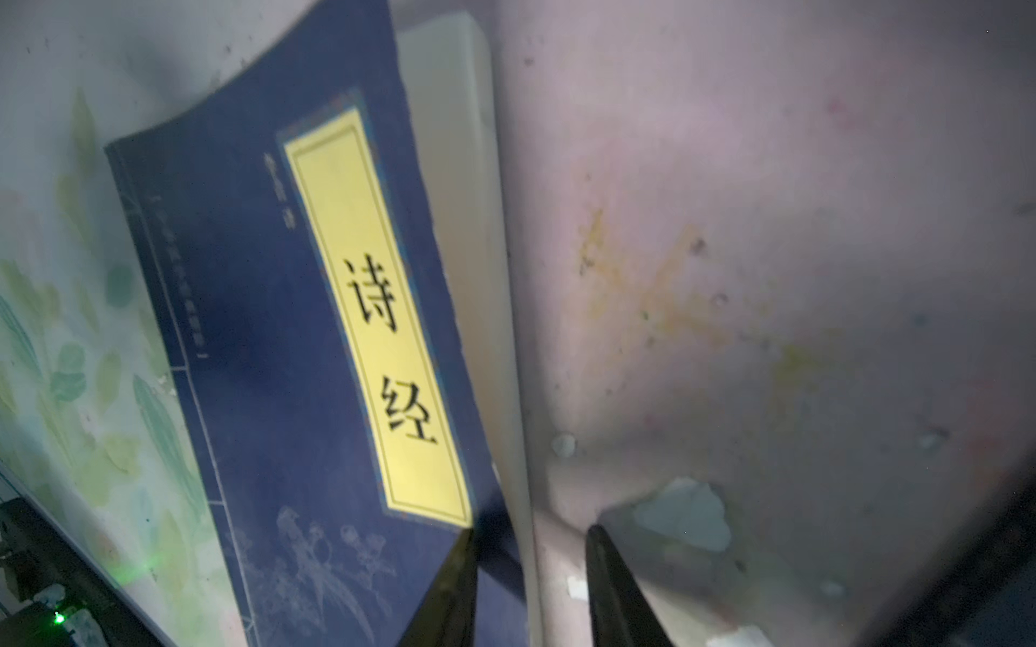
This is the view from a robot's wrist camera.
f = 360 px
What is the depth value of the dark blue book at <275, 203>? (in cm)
9.4 centimetres
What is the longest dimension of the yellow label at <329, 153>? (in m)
0.097 metres
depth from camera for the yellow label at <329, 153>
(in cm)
8.2 centimetres
